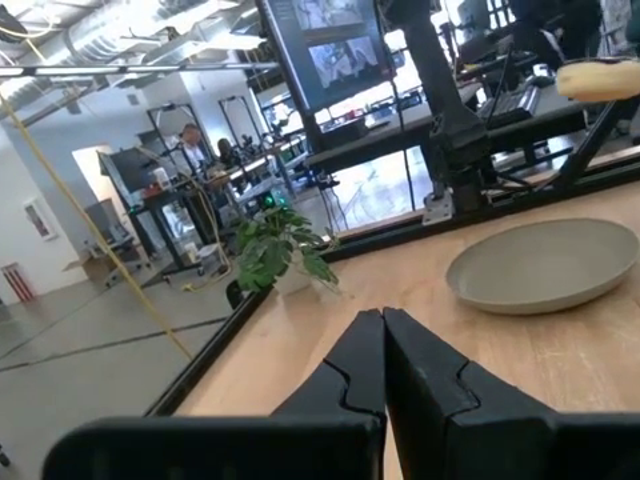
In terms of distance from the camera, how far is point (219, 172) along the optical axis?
4.084m

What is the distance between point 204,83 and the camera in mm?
4576

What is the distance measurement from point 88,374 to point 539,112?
289.7 centimetres

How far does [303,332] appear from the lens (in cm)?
55.3

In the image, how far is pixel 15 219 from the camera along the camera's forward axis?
181.82 inches

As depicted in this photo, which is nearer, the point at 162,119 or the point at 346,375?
the point at 346,375

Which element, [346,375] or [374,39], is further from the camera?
[374,39]

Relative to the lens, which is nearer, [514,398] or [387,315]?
[514,398]

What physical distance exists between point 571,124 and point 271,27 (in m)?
0.743

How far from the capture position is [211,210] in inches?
152.15

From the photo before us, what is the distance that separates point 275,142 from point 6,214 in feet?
9.653

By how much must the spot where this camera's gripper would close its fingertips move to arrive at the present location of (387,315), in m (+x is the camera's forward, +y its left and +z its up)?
(-0.009, -0.001, 0.003)

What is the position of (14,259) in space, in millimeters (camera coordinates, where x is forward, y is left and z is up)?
(4684, 3255, -207)

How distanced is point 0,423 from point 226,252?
6.272 feet

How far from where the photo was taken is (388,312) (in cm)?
10.1

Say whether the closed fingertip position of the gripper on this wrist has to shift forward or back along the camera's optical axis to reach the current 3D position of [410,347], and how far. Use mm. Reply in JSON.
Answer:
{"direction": "back", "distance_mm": 29}

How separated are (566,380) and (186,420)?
0.346 metres

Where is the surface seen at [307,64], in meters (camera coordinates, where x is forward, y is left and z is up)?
(1.148, 0.032, 0.464)

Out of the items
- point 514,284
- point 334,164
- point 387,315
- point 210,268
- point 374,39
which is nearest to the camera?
point 387,315

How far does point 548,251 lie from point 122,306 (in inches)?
158.78

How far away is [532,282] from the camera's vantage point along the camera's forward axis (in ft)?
1.451

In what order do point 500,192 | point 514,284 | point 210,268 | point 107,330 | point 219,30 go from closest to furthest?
point 514,284 < point 500,192 < point 107,330 < point 210,268 < point 219,30

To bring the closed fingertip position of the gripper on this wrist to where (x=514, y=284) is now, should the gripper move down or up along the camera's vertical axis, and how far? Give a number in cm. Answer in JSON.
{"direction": "down", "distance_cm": 2.7}

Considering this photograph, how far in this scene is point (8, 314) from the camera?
460.1 cm

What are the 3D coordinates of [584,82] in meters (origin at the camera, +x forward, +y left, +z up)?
(0.404, -0.255, 0.152)

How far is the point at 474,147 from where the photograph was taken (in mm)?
651

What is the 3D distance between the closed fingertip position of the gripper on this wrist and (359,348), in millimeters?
30
